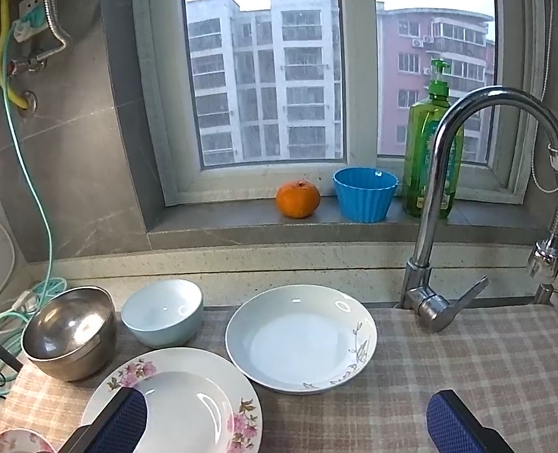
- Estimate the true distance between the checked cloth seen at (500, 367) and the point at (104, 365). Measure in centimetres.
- 52.7 centimetres.
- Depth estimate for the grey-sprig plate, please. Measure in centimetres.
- 40.5 centimetres.
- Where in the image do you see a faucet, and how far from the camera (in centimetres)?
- (431, 199), 37.0 centimetres
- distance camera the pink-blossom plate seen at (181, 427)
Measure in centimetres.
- 29.4 centimetres.
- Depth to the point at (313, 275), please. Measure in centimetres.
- 58.2 centimetres.
